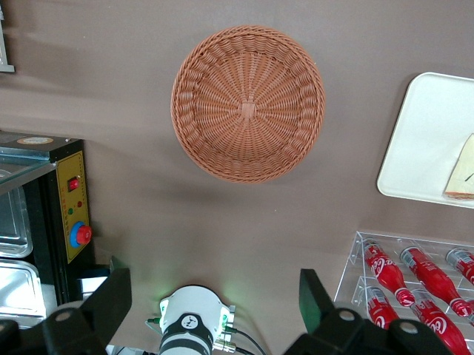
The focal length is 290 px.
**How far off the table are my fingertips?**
About 48.2 centimetres.

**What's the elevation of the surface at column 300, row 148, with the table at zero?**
About 5.0 centimetres.

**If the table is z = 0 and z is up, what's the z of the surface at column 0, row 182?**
About 23.5 centimetres.

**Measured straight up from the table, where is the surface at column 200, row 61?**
About 3.8 centimetres.

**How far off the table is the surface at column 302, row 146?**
About 5.1 centimetres.

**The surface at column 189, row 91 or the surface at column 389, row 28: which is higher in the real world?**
The surface at column 189, row 91.

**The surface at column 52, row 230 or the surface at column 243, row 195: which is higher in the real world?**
The surface at column 52, row 230.

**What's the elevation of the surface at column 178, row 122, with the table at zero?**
About 5.5 centimetres.

